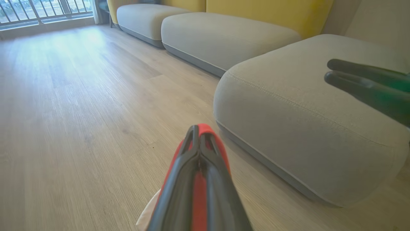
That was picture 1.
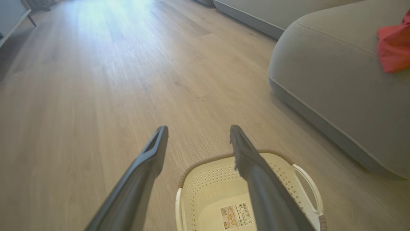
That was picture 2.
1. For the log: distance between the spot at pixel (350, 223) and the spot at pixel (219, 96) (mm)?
648 mm
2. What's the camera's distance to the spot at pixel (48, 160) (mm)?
609 mm
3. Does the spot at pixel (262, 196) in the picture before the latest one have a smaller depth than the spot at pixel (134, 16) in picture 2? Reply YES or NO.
YES
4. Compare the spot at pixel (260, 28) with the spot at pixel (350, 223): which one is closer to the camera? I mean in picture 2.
The spot at pixel (350, 223)
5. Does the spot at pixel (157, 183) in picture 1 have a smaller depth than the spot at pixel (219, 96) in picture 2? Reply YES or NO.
YES
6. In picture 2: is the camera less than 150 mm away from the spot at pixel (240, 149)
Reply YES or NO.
YES
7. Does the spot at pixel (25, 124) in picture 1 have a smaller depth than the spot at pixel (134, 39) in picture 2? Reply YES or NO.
YES
